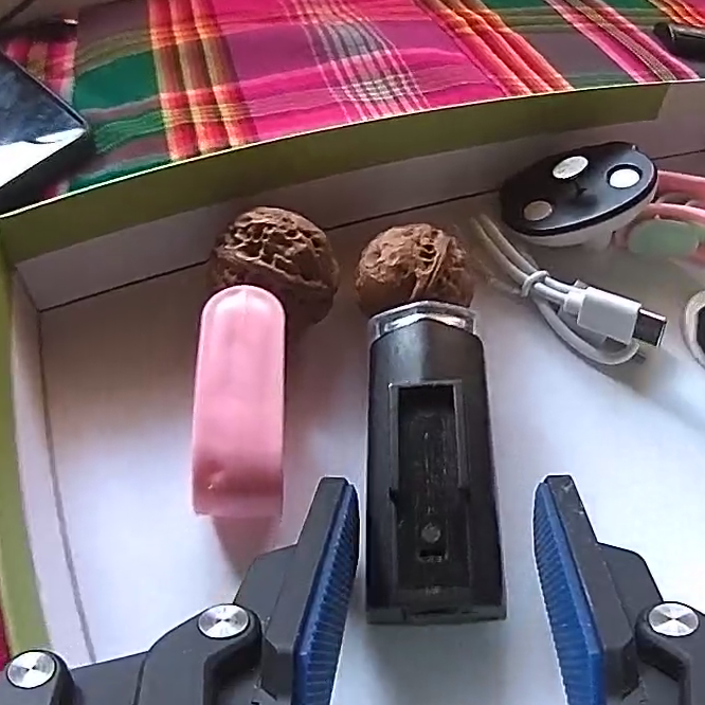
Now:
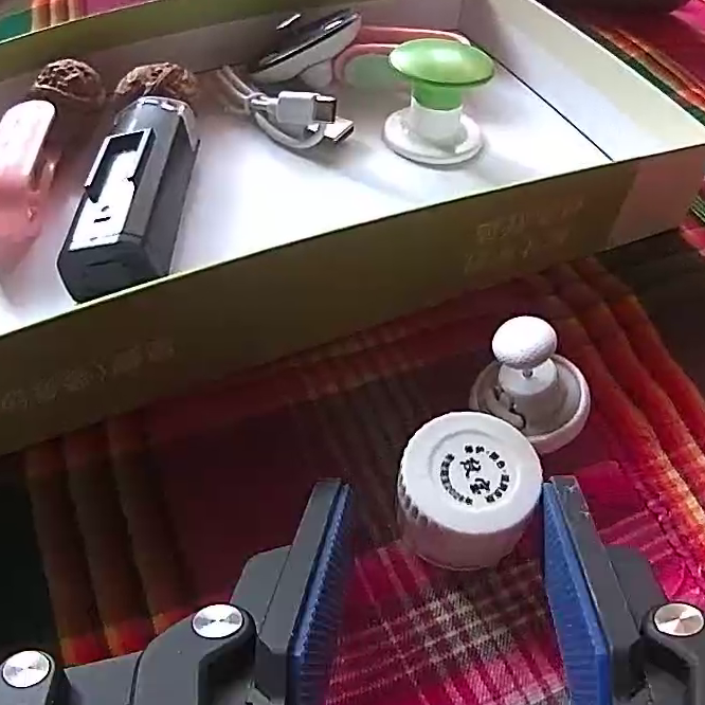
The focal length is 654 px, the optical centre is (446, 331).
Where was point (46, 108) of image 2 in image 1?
[272, 312]
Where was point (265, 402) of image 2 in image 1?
out of view
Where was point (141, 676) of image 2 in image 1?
on the gripper
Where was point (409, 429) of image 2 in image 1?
out of view
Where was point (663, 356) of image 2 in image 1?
out of view
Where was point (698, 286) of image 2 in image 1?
out of view
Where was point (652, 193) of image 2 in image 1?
out of view
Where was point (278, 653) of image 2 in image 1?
on the gripper
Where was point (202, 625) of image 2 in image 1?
on the gripper
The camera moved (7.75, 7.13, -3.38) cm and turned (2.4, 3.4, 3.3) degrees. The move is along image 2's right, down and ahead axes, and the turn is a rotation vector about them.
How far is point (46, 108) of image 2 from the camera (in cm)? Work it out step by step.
In image 1: (272, 312)
Lens distortion: too large to triangulate
Depth ~ 16.4 cm
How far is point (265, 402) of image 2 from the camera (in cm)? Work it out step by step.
In image 1: out of view, so can't triangulate
Depth ~ 14.1 cm
